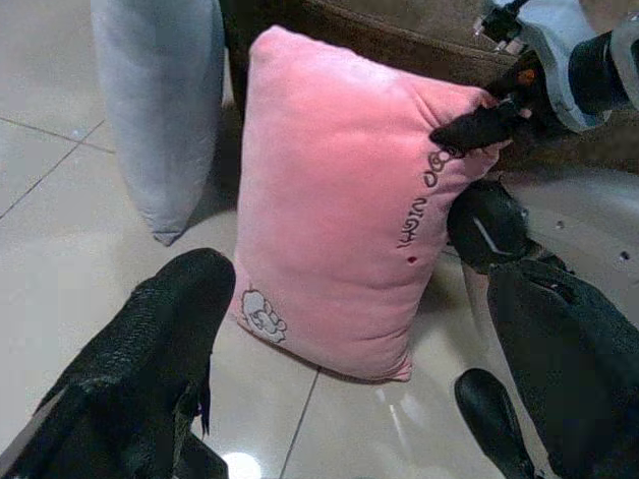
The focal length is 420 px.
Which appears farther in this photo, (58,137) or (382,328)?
(58,137)

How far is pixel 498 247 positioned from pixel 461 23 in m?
0.196

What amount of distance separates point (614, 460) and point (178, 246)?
0.640m

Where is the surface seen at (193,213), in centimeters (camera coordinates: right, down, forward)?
(-20.5, -4.3, 68.4)

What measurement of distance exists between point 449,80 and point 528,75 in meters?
0.110

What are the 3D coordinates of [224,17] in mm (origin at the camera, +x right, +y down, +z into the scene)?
(-117, -274, 511)

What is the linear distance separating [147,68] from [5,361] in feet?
1.383

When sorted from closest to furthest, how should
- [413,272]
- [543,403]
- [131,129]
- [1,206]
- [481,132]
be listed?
[543,403]
[481,132]
[413,272]
[131,129]
[1,206]

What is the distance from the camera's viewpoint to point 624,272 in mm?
283

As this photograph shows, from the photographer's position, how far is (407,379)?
23.47 inches

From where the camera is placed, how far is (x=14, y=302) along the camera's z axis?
0.591 m

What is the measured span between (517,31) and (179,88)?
368mm

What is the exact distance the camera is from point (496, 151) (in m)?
0.355

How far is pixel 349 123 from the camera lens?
14.22 inches

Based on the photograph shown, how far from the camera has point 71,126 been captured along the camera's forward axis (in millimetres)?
798

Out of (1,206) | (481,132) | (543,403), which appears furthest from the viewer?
(1,206)

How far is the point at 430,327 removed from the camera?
65.0 cm

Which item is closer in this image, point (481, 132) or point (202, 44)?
point (481, 132)

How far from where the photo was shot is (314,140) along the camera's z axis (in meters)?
0.376

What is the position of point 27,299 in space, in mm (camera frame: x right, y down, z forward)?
(-416, 86, 594)

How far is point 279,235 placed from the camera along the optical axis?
438 mm

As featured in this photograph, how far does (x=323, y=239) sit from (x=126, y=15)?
299mm

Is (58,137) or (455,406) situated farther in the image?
(58,137)
